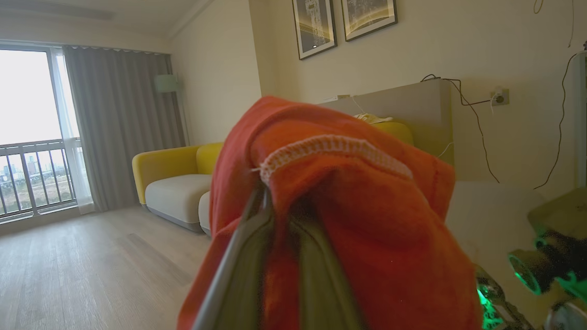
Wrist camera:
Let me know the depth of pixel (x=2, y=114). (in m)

2.44

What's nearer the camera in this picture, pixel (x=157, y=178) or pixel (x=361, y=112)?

pixel (x=361, y=112)

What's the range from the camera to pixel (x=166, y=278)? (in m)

1.32

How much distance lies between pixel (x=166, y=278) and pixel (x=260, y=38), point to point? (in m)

2.08

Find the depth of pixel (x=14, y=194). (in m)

2.51

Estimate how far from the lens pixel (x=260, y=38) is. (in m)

2.33

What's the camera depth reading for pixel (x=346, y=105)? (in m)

1.75

